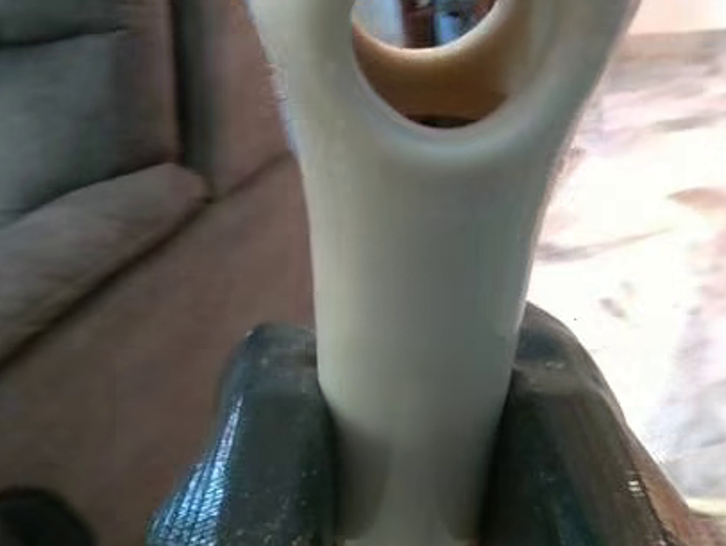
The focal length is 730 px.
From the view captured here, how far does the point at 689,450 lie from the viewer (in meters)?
1.016

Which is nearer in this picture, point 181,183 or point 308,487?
point 308,487

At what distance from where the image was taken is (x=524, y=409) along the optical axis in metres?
0.077

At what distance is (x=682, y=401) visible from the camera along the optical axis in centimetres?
110.0

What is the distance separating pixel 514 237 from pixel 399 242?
1.1cm

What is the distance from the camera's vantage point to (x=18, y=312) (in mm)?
780

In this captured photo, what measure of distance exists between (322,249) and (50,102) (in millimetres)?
925

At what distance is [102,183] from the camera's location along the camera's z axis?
891 millimetres

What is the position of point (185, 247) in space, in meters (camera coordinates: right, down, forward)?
(-0.225, -0.031, 0.917)

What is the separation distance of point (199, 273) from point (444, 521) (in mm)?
880

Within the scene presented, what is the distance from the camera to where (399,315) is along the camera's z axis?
0.067 metres

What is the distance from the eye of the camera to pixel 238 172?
1.001 m

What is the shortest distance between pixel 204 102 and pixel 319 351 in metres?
0.929

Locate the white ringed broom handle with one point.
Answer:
[444,162]

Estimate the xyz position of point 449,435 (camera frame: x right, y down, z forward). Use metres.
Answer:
(0.009, 0.017, 0.075)

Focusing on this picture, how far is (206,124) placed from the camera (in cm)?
96.0

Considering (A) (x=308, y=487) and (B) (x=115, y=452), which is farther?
(B) (x=115, y=452)

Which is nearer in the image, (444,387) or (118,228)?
(444,387)
